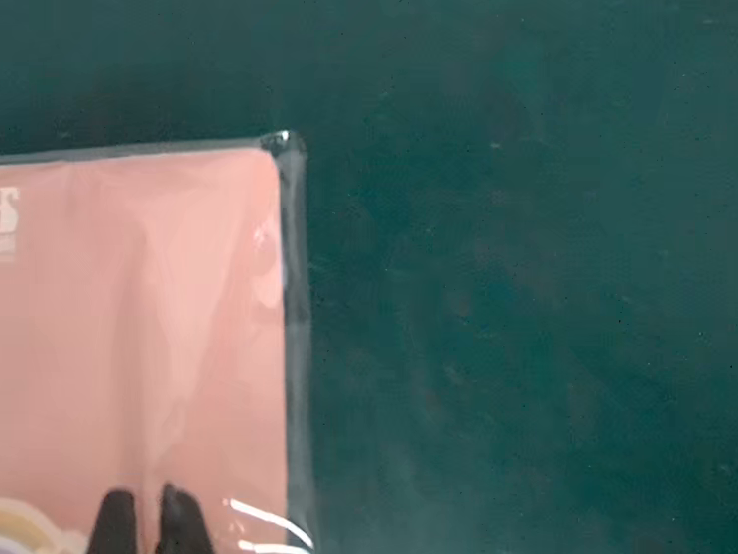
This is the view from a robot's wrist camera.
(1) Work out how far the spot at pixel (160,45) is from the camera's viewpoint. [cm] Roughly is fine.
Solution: I'd say 16 cm.
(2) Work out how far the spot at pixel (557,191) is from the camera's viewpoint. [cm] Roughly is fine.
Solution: I'd say 20 cm.
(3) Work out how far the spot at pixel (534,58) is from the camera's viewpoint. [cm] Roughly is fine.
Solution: I'd say 20 cm.
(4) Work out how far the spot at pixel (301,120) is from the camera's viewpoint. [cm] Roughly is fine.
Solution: I'd say 17 cm.
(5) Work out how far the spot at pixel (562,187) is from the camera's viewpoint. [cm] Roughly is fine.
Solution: I'd say 20 cm.
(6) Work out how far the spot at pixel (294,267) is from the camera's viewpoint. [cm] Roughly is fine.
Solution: I'd say 17 cm.
